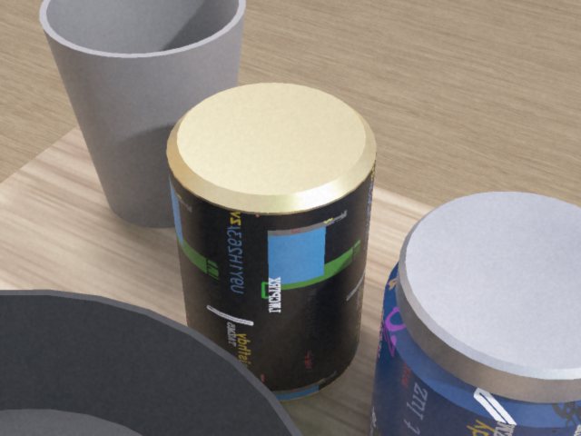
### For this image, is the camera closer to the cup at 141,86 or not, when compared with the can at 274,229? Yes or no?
no

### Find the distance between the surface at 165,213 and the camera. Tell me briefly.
40.5 centimetres or so.

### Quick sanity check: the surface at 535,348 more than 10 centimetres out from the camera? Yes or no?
yes

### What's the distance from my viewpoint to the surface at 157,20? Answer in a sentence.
The camera is 41.4 centimetres from the surface at 157,20.

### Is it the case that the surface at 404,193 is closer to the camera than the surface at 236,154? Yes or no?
no

